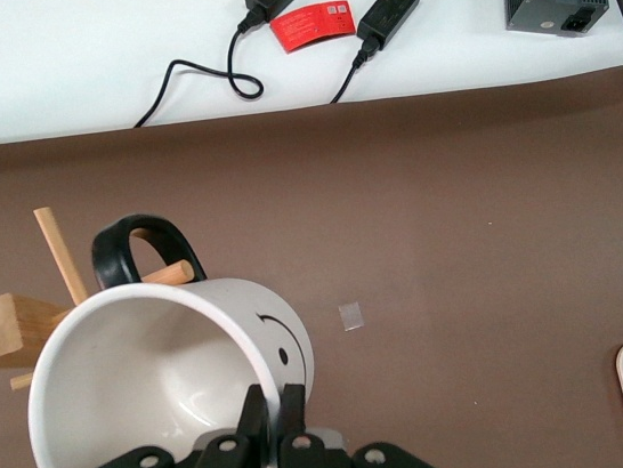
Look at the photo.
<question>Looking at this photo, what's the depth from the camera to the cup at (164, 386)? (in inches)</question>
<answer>Maybe 8.0 in.</answer>
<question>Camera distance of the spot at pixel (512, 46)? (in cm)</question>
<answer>The camera is 65.6 cm from the spot at pixel (512, 46).</answer>
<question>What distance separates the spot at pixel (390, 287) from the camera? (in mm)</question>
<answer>537 mm, roughly.</answer>
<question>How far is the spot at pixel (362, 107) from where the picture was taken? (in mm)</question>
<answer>About 602 mm.</answer>
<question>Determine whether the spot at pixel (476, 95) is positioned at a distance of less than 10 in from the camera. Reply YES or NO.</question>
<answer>NO</answer>
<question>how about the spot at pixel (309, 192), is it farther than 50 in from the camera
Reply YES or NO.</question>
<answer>NO</answer>
